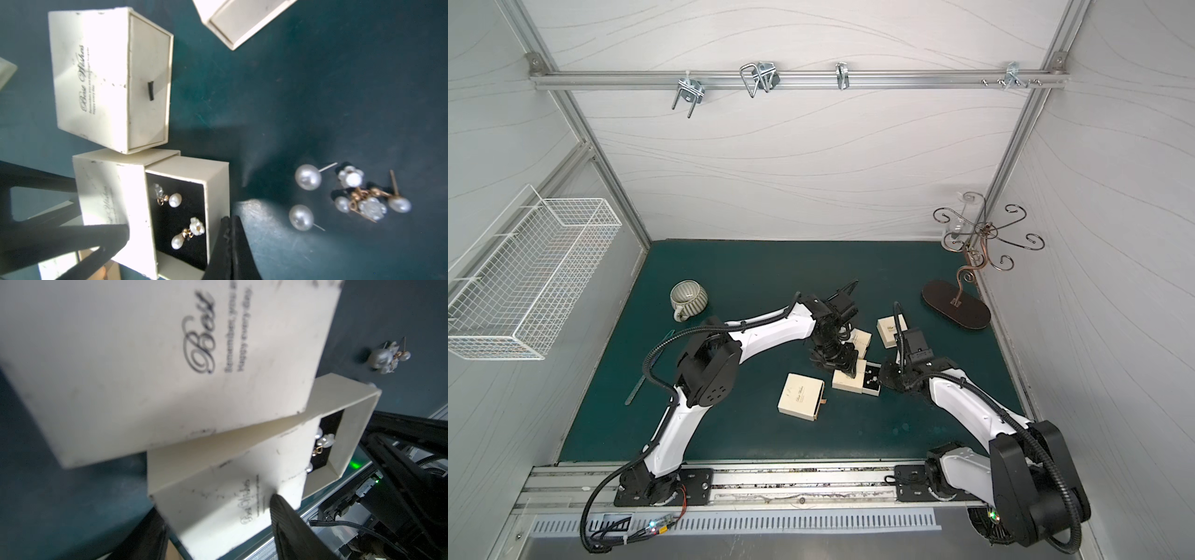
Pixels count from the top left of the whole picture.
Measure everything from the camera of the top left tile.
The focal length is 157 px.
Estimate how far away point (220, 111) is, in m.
0.114
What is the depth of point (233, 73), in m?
0.107
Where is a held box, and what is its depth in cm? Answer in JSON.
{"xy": [97, 73], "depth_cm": 10.3}
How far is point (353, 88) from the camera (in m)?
0.085
